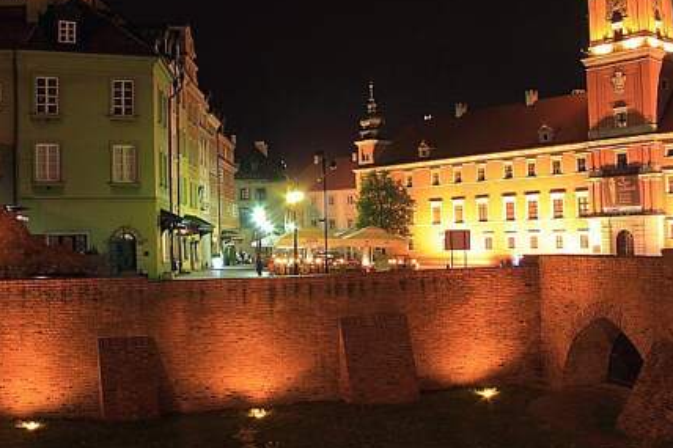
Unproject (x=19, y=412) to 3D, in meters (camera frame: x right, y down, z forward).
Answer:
(-9.47, 5.63, 25.49)

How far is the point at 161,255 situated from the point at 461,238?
41.0ft

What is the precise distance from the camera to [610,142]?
61.6 m

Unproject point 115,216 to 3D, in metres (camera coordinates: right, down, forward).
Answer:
(-8.78, -0.31, 33.69)

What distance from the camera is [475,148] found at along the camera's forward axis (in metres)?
73.1

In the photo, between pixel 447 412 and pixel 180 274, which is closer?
pixel 447 412

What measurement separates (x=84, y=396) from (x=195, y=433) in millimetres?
3841

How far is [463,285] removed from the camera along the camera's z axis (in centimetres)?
2992

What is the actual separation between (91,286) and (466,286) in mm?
12684

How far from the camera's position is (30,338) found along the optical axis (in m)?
25.6

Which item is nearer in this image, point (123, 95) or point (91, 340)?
point (91, 340)

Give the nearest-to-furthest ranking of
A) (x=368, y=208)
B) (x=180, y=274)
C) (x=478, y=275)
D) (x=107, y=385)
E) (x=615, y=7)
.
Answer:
1. (x=107, y=385)
2. (x=478, y=275)
3. (x=180, y=274)
4. (x=615, y=7)
5. (x=368, y=208)

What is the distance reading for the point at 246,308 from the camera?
27.4 m

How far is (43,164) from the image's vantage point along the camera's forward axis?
33311mm

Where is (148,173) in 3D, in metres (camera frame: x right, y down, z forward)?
(-7.54, -2.02, 33.99)

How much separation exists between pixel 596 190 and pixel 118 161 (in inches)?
1553

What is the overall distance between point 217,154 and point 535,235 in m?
25.7

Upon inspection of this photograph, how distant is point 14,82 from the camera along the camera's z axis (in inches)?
1313

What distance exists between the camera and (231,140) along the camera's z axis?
71.2 m

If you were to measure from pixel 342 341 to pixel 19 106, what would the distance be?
16.2 meters

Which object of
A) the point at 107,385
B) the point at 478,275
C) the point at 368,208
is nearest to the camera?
the point at 107,385

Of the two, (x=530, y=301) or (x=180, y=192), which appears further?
(x=180, y=192)

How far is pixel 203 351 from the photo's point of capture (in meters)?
27.0
